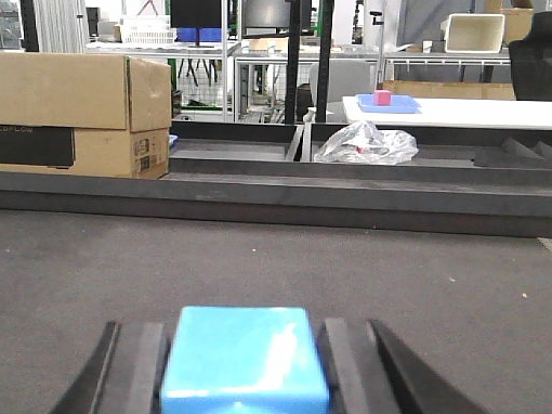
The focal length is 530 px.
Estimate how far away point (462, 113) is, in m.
2.228
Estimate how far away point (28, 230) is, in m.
0.989
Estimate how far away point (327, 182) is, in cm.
119.3
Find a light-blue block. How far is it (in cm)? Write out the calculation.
Pixel: (245, 389)
Edges: (160, 399), (329, 399)
Apparent size = 329 - 160 = 169 px
True size ≈ 2.8 cm
Distance = focal length · true size / apparent size = 530 · 2.8 / 169 = 8.8 cm
